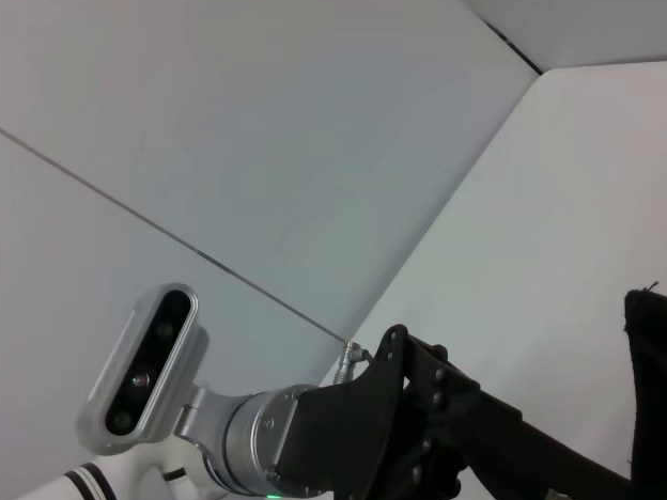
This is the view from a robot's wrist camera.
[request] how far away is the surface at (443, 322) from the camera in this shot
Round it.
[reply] 0.65 m.
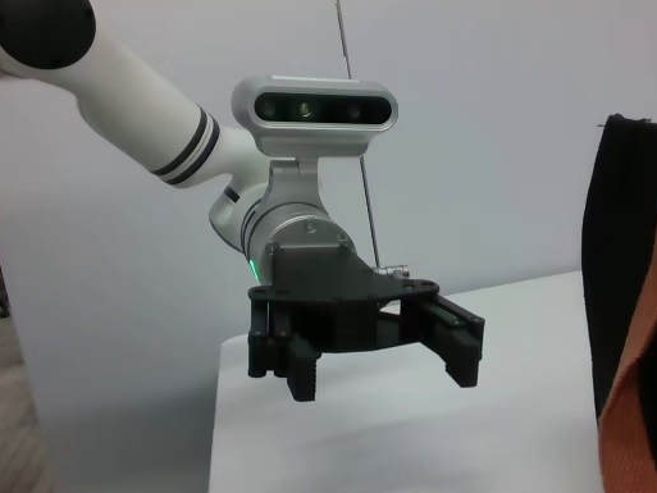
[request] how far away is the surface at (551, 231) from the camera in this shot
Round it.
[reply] 0.91 m.
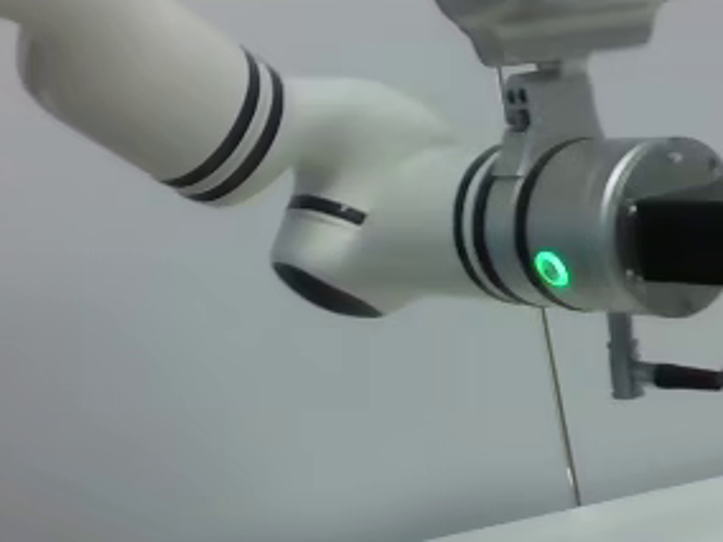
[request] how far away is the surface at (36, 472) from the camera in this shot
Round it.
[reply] 0.83 m.
